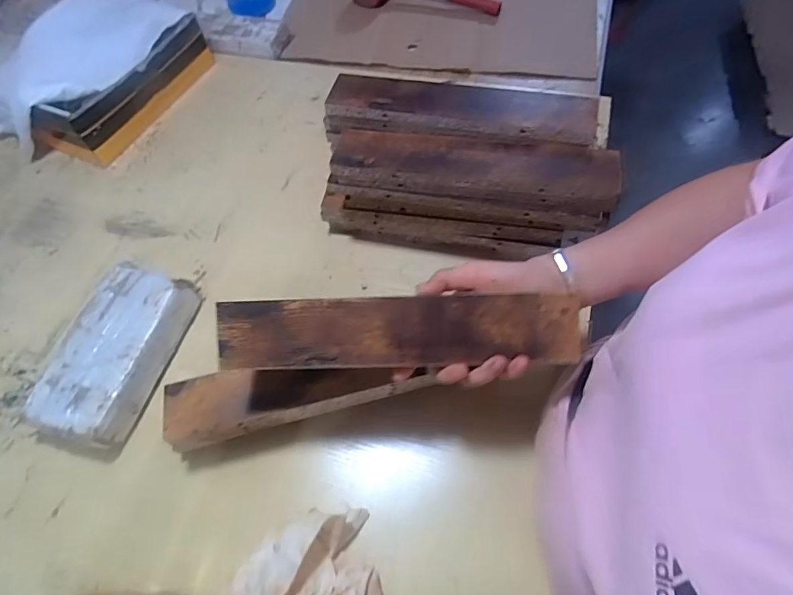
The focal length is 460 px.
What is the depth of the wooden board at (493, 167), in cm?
51.4
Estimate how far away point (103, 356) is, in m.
0.525
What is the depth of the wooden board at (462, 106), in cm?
53.4
